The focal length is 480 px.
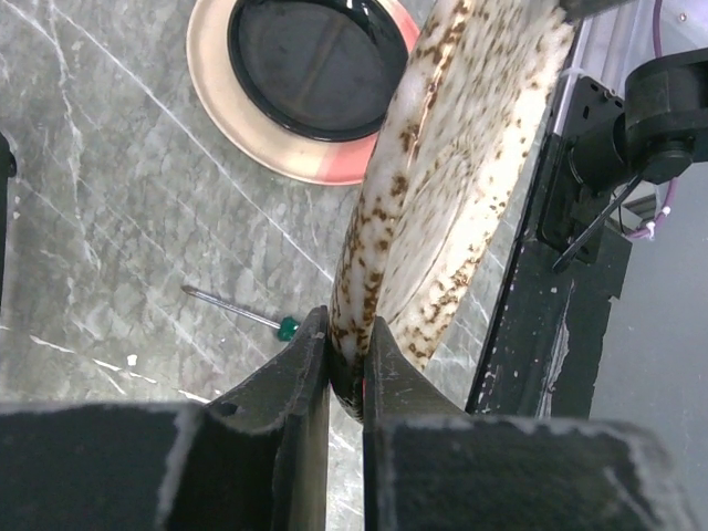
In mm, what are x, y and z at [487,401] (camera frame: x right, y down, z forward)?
(115, 117, 405)

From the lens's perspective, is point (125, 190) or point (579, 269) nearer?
point (125, 190)

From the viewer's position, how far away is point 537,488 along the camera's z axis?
0.101ft

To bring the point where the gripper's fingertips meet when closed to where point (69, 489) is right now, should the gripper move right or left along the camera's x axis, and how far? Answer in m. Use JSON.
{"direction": "left", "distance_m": 0.019}

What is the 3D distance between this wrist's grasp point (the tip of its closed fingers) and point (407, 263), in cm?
2.6

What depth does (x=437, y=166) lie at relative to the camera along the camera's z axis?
0.135m

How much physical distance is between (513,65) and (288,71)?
0.272 meters

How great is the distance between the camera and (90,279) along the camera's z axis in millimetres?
330

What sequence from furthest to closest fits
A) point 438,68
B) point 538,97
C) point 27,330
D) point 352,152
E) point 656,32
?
1. point 656,32
2. point 352,152
3. point 27,330
4. point 538,97
5. point 438,68

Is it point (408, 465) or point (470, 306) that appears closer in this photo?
point (408, 465)

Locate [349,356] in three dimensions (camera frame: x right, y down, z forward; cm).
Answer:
(-0.1, 2.1, 11.3)

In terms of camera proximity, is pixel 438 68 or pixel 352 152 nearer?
pixel 438 68

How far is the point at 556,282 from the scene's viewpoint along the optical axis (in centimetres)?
44.6

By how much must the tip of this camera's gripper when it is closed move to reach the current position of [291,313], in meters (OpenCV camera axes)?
(-0.048, 0.018, 0.218)

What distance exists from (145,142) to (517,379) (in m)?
0.360

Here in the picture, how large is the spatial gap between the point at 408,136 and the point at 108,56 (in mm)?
359

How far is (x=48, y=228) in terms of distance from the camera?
328 millimetres

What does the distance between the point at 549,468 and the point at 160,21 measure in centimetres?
43.2

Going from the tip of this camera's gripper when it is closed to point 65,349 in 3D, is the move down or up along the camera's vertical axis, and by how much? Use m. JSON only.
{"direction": "down", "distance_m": 0.036}

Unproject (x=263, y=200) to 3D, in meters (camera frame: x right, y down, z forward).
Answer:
(-0.070, -0.050, 0.377)

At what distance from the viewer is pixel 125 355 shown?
0.328m

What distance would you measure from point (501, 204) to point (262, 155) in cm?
23.7

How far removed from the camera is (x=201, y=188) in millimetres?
364

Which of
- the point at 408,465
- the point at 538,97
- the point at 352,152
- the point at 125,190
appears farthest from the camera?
the point at 352,152

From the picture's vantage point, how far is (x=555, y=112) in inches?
18.87

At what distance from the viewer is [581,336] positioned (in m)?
0.444

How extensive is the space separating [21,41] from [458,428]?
1.400 ft
